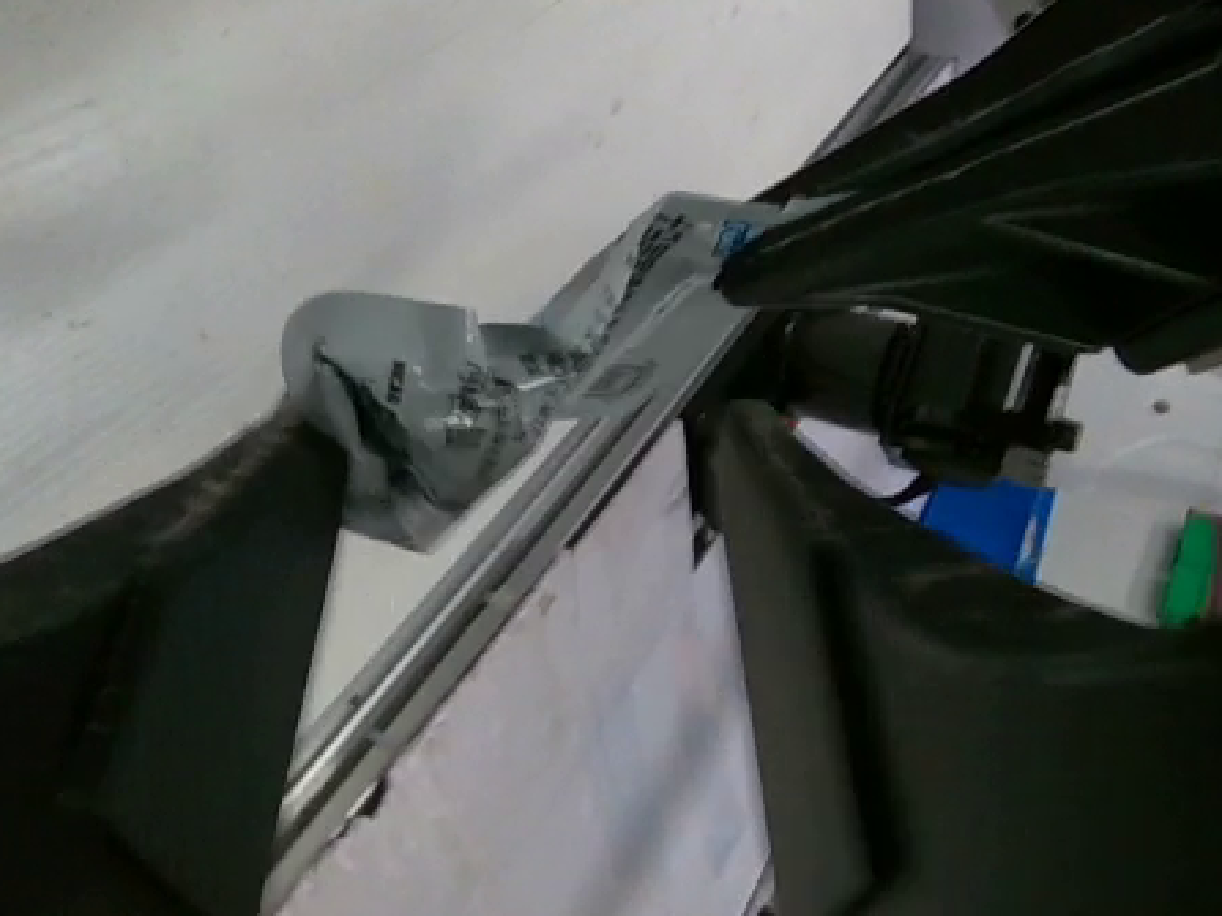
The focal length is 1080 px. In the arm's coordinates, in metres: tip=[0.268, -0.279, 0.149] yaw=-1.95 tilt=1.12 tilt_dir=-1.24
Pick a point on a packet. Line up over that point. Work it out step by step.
Packet: at (430, 389)
Going straight down, the gripper lands at: (8, 295)
Gap right in the image ≈ -0.024 m (as if seen from straight overhead; perspective puts the point's pixel right of the landing spot)
Gap up in the image ≈ 0.013 m (as if seen from straight overhead; perspective puts the point's pixel below the landing spot)
Image right, in the arm's axes = (cos(yaw), sin(yaw)) = (cos(-1.95), sin(-1.95)) = (-0.370, -0.929)
Image up, in the arm's axes = (-sin(yaw), cos(yaw)) = (0.929, -0.370)
Move = gap right * image right + gap up * image up = -0.024 * (-0.370, -0.929) + 0.013 * (0.929, -0.370) = (0.021, 0.017) m
Target = tip + move = (0.268, -0.279) + (0.021, 0.017) = (0.289, -0.262) m
Distance to move = sqrt(0.021^2 + 0.017^2) = 0.027 m
Lined up to begin with (within 0.02 m)? 0.027 >= 0.02, so no
